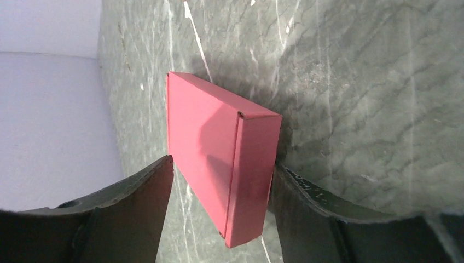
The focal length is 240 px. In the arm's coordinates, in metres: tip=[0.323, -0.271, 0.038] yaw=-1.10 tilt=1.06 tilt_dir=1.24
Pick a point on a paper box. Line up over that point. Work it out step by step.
Paper box: pixel (222, 129)
Where the gripper would land: (221, 160)
Error right in the image ≈ 0.013 m
Error up in the image ≈ 0.024 m
Image right, in the arm's axes = (cos(yaw), sin(yaw)) = (cos(-1.10), sin(-1.10)) = (0.454, -0.891)
Image up, in the arm's axes = (-sin(yaw), cos(yaw)) = (0.891, 0.454)
Move = error right × image right + error up × image up = 0.013 × (0.454, -0.891) + 0.024 × (0.891, 0.454) = (0.027, -0.001) m
New position = tip + move = (0.323, -0.271) + (0.027, -0.001) = (0.350, -0.272) m
Distance to move = √(0.027² + (-0.001)²) = 0.027 m
Already lined up (within 0.02 m)? 0.027 ≥ 0.02, so no
